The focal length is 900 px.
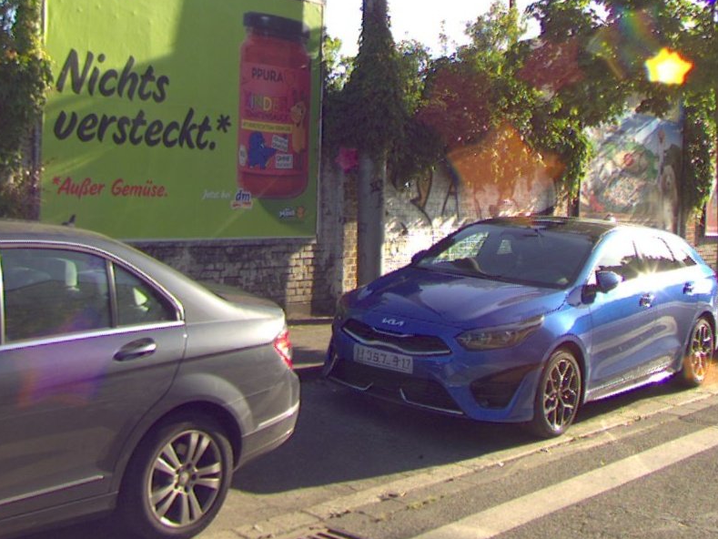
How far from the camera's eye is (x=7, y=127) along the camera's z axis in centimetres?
727

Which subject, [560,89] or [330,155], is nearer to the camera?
[330,155]

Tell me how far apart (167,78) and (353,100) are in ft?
8.09

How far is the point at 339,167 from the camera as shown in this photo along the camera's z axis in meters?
10.6

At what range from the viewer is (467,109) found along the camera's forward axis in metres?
12.1

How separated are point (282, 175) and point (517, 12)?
459 centimetres

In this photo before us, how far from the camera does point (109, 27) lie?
8.06 metres

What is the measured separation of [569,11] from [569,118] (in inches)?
118

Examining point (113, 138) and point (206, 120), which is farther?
point (206, 120)

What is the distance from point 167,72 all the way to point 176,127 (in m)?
0.54

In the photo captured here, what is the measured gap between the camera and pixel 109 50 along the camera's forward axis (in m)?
8.10

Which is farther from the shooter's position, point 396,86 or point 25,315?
point 396,86

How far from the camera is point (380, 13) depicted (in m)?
10.3

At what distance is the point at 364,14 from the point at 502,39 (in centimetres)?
363

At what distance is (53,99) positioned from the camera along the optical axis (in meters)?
7.72

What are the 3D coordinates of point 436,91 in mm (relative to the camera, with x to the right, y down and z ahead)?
(963, -2195, 11759)

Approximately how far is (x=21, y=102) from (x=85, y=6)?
119cm

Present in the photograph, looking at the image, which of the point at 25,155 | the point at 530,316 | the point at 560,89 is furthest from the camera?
the point at 560,89

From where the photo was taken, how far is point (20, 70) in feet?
23.7

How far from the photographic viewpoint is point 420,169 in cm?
1146

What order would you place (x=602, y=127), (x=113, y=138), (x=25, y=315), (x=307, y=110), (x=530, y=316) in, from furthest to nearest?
(x=602, y=127) > (x=307, y=110) > (x=113, y=138) > (x=530, y=316) > (x=25, y=315)

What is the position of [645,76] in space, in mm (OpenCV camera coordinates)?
(3453, -2299, 11606)

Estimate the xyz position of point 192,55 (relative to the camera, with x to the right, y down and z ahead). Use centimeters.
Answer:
(-167, -207, 884)
